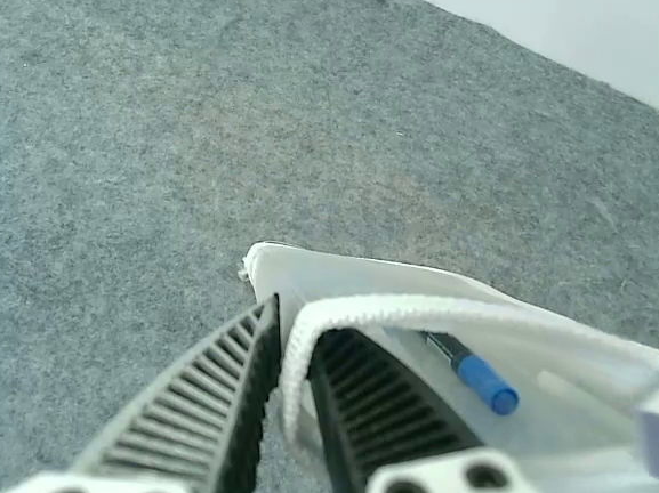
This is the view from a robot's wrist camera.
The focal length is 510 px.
When point 546,47 and point 7,353 are compared by camera distance, the farther is point 546,47.
Judging by eye, point 21,143 is 325 millimeters from the camera.
The z-distance from the camera to point 419,123 is 355 millimeters.
The Euclidean distance from point 419,123 to point 21,143 measures 256 millimeters.
The Euclidean distance from point 102,392 to point 467,491 measures 236 millimeters.
The distance from the camera to point 102,392 is 263 millimeters.
